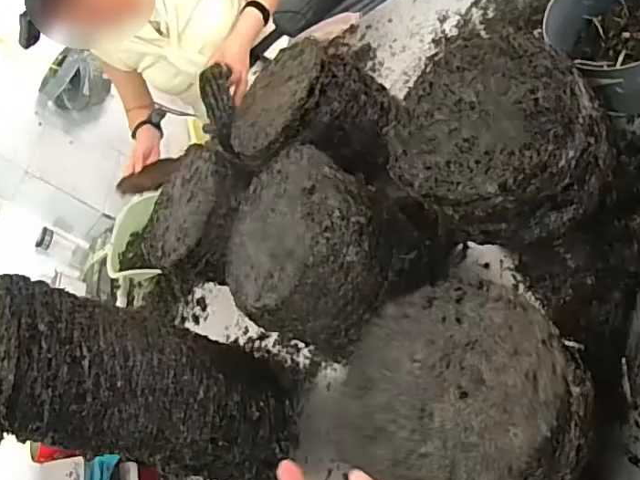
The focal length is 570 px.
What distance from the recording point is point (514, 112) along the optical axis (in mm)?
494

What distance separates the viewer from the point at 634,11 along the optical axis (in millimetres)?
600

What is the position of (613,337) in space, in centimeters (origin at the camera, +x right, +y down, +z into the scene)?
(27.4, 9.6, 47.7)

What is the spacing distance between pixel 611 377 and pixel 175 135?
2001mm

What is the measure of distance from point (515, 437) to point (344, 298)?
28.2 centimetres

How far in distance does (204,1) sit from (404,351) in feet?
3.35

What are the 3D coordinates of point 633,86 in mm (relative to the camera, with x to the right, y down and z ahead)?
(332, -175, 531)

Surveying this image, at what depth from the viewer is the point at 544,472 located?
1.214 ft

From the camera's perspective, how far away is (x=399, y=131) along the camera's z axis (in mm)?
585

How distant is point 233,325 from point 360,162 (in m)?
0.40

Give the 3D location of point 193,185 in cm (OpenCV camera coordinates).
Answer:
(-20.8, -8.4, 89.1)

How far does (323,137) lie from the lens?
0.77m

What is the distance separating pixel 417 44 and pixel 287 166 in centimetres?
40.8

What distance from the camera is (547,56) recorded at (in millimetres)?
494

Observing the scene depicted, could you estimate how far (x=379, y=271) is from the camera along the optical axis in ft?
2.07

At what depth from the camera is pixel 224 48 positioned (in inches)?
44.51

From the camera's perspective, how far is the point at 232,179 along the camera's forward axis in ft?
2.79
